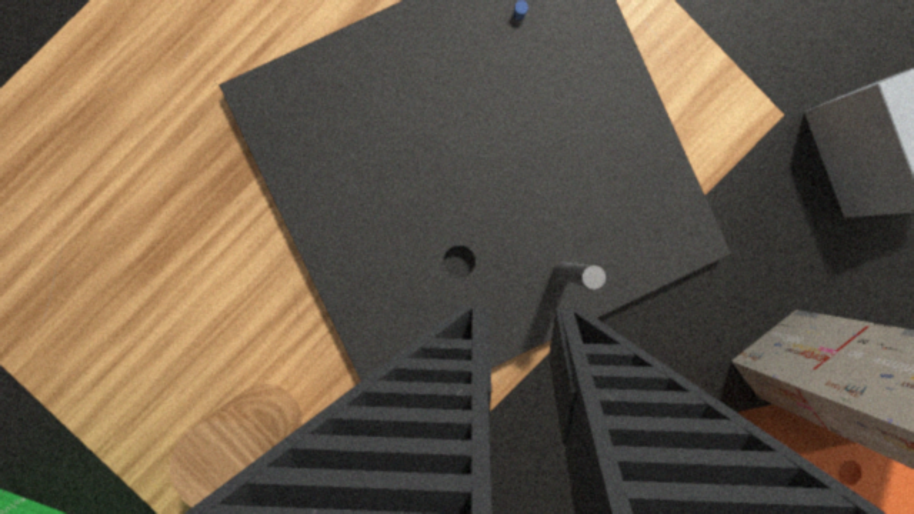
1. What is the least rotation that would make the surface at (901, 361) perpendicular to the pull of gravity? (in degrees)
Around 90 degrees.
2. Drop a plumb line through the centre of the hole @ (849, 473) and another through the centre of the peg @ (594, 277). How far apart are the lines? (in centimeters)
Around 15.3 centimetres.
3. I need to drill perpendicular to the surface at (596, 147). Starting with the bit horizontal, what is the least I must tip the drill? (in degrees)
Around 90 degrees.
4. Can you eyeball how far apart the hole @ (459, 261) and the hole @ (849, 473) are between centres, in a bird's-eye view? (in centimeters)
Around 20.2 centimetres.
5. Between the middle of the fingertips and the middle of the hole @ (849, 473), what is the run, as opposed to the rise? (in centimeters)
Around 19.7 centimetres.
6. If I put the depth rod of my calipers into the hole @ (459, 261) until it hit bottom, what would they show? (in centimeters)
Around 1.0 centimetres.
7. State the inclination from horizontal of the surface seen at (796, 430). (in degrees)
Around 90 degrees.
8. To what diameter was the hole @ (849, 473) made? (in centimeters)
Around 1.2 centimetres.
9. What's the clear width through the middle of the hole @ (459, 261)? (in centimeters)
Around 1.8 centimetres.
